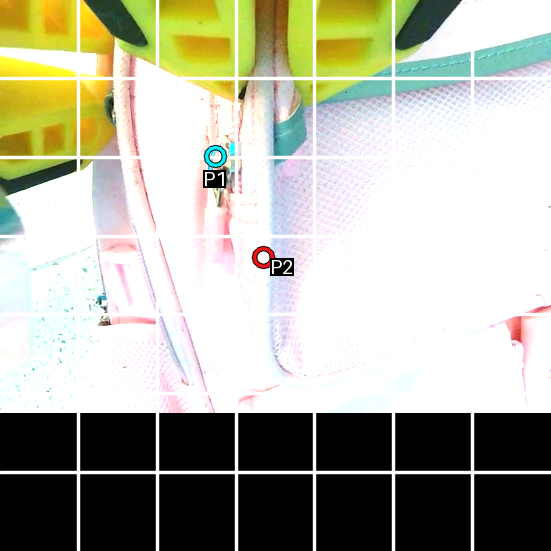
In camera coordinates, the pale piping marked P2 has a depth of 9.4 cm.
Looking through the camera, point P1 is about 10.3 cm away.
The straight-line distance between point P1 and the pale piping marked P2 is 3.5 cm.
